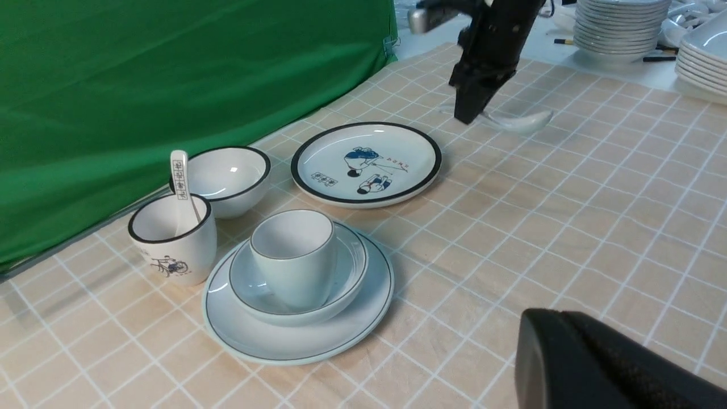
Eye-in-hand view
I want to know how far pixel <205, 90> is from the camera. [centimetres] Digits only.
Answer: 67.2
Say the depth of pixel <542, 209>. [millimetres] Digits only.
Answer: 577
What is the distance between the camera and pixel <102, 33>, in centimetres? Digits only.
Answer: 55.7
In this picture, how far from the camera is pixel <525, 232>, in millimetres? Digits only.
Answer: 549
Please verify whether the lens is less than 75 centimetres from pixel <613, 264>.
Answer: yep
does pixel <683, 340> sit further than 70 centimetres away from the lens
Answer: nope
